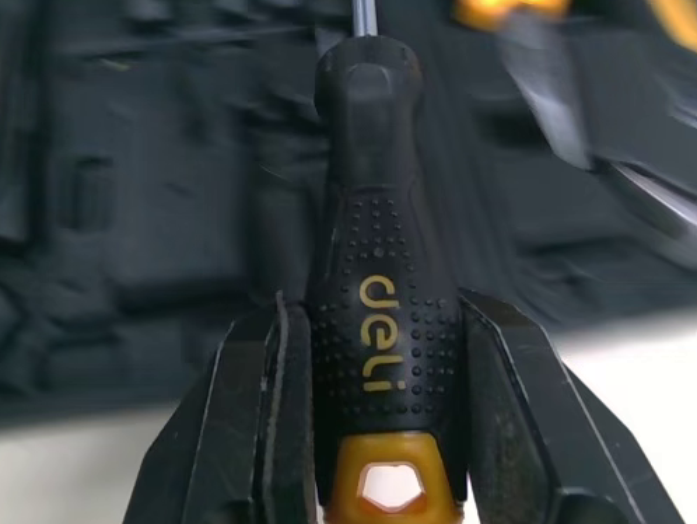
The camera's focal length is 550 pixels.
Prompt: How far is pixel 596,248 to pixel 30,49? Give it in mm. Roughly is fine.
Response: About 217 mm

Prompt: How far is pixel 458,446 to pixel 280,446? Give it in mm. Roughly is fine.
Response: About 30 mm

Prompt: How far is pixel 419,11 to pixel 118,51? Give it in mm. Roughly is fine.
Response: About 119 mm

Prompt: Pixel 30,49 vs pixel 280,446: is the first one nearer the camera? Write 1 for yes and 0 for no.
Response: 0

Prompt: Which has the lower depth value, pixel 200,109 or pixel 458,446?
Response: Pixel 458,446

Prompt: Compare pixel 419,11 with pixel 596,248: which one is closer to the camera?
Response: Pixel 596,248

